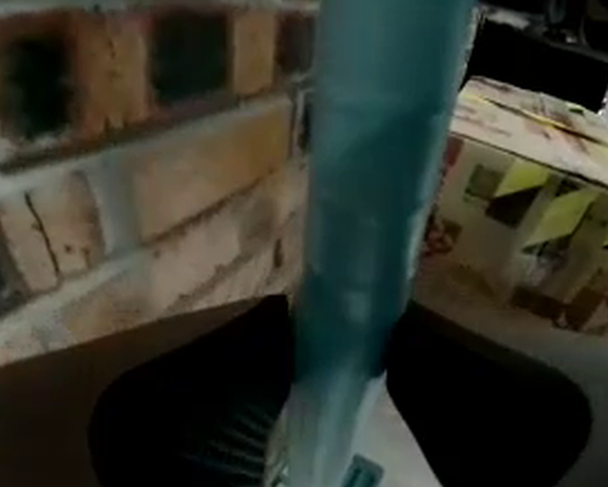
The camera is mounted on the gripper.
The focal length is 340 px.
Tell me the distance from the viewpoint to the box seen at 548,224. Report lengths in centimeters. Just the number.
Answer: 39.4
the camera and pixel 517,193 more than 30cm apart? (yes/no)
Answer: Yes
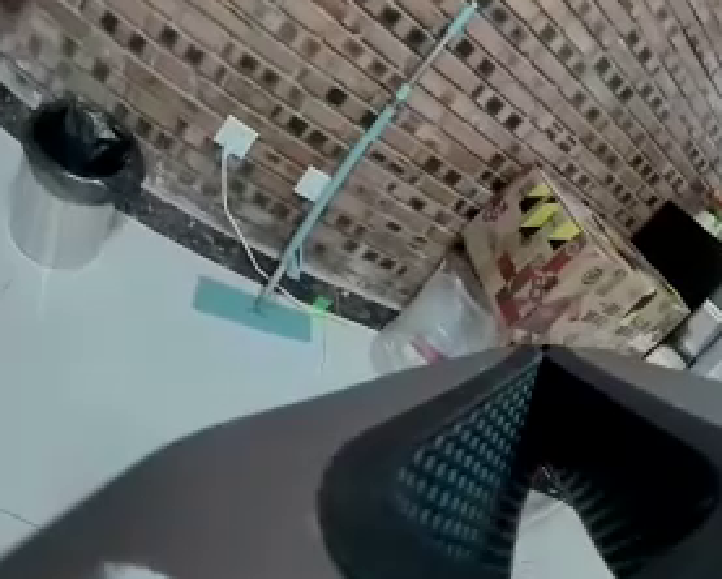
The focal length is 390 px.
Tell me the distance from the viewpoint to the mop seen at 355,157. Report lengths in centimeters. Just the number.
Answer: 97.2
the camera and pixel 475,319 more than 150cm apart? (yes/no)
Answer: No
